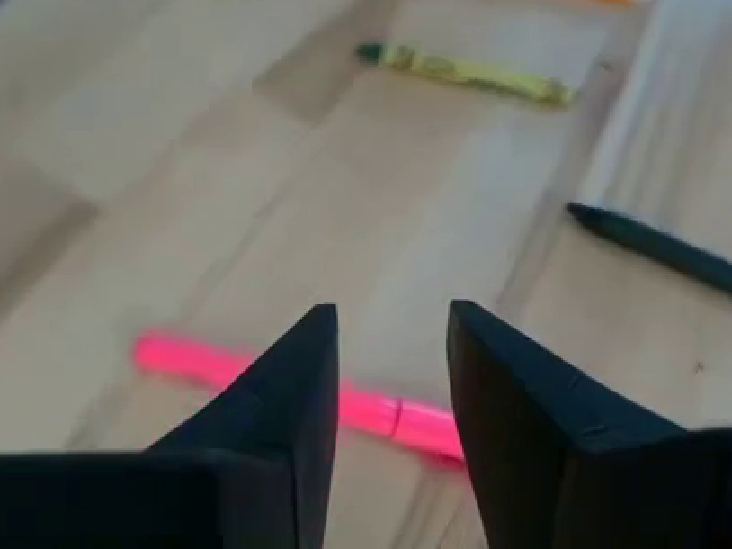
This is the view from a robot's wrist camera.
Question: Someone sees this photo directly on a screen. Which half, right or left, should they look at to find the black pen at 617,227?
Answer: right

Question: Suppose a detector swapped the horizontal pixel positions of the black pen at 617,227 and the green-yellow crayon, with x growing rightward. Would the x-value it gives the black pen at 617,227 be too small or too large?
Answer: too small

